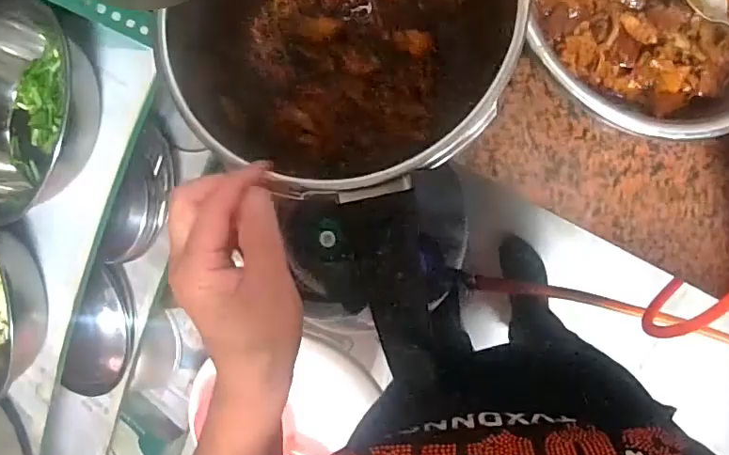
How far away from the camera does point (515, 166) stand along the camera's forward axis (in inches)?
19.45

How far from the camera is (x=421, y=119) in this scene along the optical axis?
49.4cm

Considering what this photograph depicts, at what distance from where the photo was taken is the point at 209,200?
1.014 feet

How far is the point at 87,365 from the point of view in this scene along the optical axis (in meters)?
0.916

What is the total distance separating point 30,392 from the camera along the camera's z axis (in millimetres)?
749

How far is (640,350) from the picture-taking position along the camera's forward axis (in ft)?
4.305
